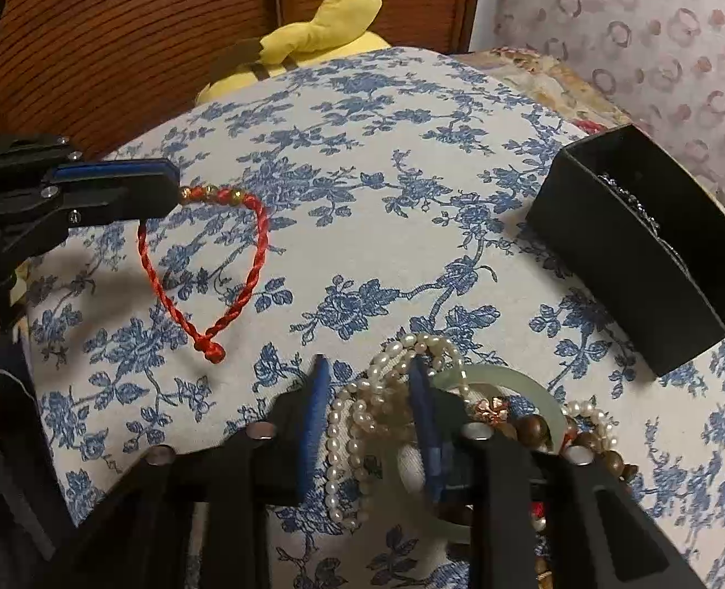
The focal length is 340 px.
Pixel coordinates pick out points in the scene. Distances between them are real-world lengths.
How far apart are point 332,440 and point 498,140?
24.2 cm

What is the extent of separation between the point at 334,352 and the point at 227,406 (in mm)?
52

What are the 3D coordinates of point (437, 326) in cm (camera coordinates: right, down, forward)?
(3.4, 1.5, 15.3)

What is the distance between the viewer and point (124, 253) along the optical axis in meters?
0.172

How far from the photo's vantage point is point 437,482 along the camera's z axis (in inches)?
2.59

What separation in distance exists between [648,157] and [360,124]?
0.750 ft

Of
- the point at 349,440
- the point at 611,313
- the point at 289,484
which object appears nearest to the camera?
the point at 289,484

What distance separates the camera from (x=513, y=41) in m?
1.534

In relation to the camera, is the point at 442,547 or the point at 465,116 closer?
the point at 442,547

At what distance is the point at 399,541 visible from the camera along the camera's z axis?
105mm

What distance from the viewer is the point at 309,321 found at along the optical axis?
153 millimetres

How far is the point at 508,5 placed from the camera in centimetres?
136.8

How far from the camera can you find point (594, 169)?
0.625 feet

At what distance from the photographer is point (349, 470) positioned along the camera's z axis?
12.0 centimetres

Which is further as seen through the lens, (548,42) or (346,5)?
(548,42)

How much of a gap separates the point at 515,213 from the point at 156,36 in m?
0.768

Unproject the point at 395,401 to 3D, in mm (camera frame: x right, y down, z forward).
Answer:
(13, 43, 132)
